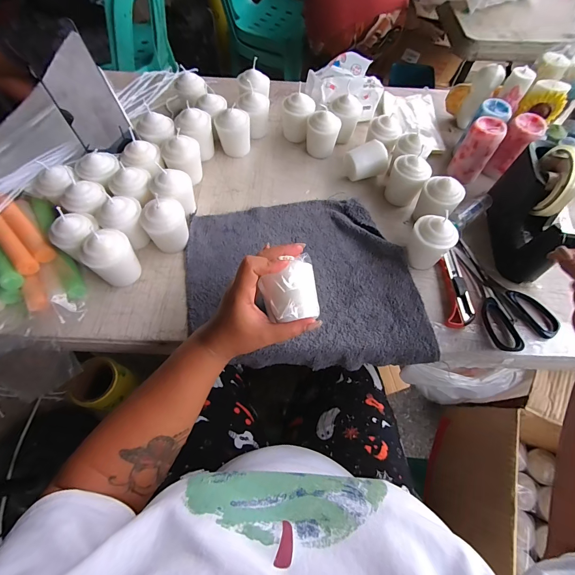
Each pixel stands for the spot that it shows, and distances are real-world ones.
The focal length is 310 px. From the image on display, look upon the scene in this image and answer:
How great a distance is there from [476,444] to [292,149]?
0.584 meters

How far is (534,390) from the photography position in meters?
0.482

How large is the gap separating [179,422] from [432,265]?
38.9 cm

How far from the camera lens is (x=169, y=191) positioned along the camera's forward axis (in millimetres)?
436

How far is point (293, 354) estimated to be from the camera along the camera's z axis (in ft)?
1.332

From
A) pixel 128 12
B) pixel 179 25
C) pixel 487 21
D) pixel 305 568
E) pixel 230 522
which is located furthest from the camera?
pixel 179 25

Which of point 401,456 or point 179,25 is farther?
point 179,25

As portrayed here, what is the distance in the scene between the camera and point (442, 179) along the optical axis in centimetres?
44.8

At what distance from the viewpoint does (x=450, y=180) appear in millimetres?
445

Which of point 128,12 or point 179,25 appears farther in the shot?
point 179,25

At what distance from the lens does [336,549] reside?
212 millimetres

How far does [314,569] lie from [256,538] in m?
0.042

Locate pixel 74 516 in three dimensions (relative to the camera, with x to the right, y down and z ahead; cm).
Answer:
(-17.3, 18.6, 25.3)

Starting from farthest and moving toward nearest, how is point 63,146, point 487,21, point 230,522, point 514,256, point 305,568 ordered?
point 487,21 > point 63,146 > point 514,256 > point 230,522 > point 305,568

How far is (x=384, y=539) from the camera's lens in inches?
8.44

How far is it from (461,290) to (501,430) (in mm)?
235

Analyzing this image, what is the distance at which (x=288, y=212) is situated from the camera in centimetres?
49.8

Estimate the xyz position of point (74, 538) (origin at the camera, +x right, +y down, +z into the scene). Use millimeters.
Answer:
(-161, 189, 235)

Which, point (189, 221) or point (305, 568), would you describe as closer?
point (305, 568)

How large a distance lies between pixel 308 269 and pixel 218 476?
0.210 meters

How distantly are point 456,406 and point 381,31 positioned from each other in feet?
3.703

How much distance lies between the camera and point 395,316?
41.7cm

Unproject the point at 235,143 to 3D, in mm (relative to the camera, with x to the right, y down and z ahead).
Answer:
(-90, -250, 538)
